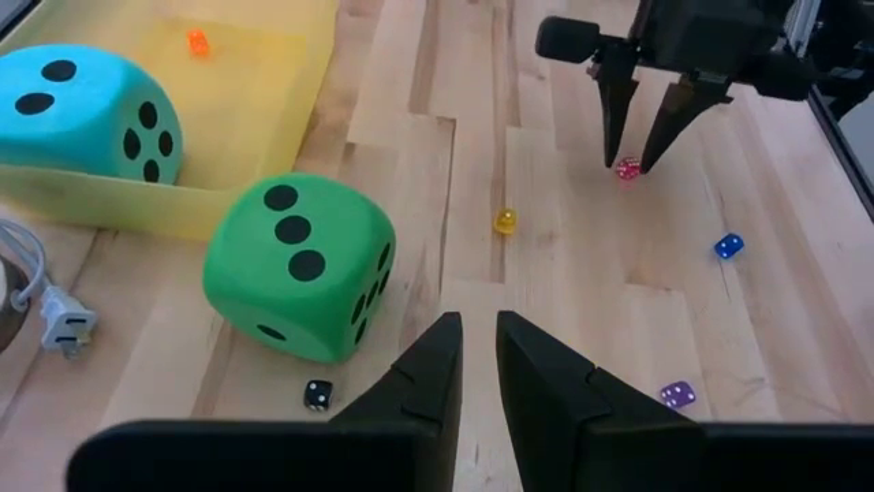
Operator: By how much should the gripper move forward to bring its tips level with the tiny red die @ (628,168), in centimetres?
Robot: 26.9cm.
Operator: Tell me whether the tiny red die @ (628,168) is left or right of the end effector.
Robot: Right.
